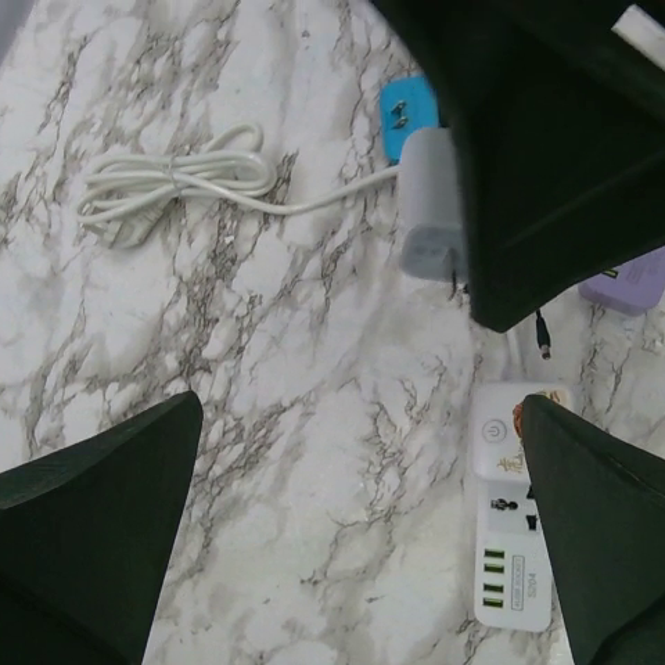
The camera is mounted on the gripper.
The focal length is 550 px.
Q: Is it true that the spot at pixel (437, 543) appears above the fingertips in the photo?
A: no
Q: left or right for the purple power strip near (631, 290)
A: right
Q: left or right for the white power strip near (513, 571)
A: right
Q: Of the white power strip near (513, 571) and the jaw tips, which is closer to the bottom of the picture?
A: the white power strip near (513, 571)
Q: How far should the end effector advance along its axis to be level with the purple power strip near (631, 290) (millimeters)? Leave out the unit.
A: 169
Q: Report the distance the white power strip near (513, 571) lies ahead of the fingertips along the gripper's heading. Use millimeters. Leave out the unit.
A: 28
